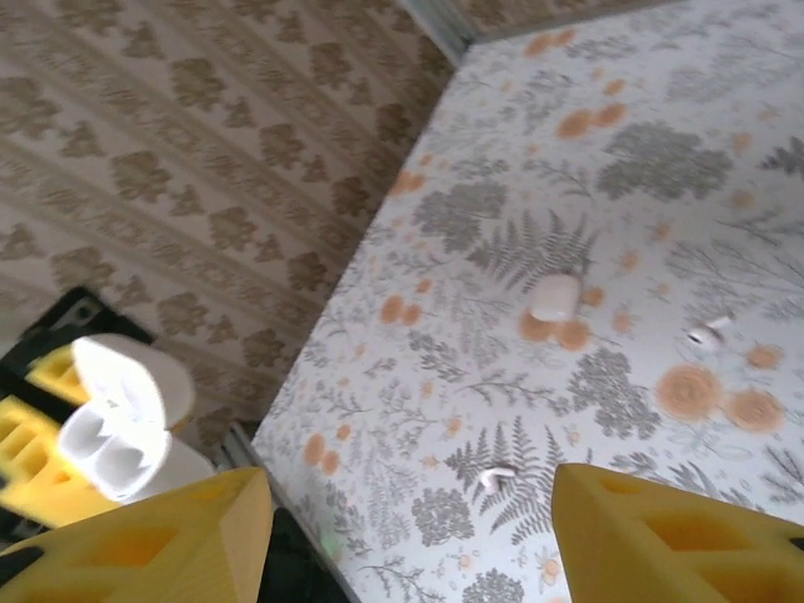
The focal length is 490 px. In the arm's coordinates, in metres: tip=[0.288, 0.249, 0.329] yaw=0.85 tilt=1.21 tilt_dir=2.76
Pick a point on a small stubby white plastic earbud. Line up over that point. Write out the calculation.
Small stubby white plastic earbud: pixel (490, 478)
Going straight down, the gripper lands at: (768, 602)
Error right in the picture ≈ -0.168 m
Error up in the picture ≈ 0.104 m
Picture right, in the arm's axes = (cos(yaw), sin(yaw)) = (cos(0.85), sin(0.85)) = (0.660, 0.751)
Picture up, in the arm's axes = (-sin(yaw), cos(yaw)) = (-0.751, 0.660)
Move = error right * picture right + error up * picture up = -0.168 * (0.660, 0.751) + 0.104 * (-0.751, 0.660) = (-0.189, -0.058) m
Target = tip + move = (0.288, 0.249) + (-0.189, -0.058) = (0.099, 0.191) m
Length of the move = sqrt((-0.189)^2 + (-0.058)^2) = 0.198 m
Lined up already (within 0.02 m)? 0.198 >= 0.02, so no
